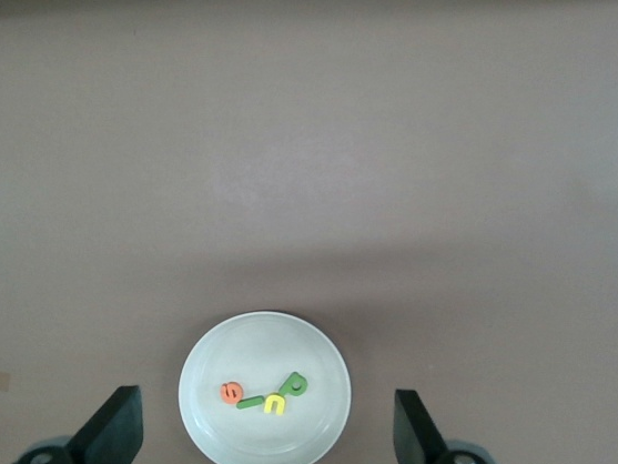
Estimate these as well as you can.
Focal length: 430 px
<question>Range to pixel <537, 331>?</question>
<answer>20.3 inches</answer>
<question>What's the range from the camera to pixel <354, 2>?</question>
<answer>19.5 inches</answer>
<question>How far into the scene is pixel <230, 260>, counting from the camera?</question>
<answer>19.9 inches</answer>
<question>Say the depth of pixel <277, 364>.</question>
<answer>20.0 inches</answer>
<question>is pixel <271, 434> further away than 30 inches from cam
Answer yes or no.</question>
<answer>no</answer>
<question>Depth reading at pixel <367, 268>?</question>
<answer>20.0 inches</answer>
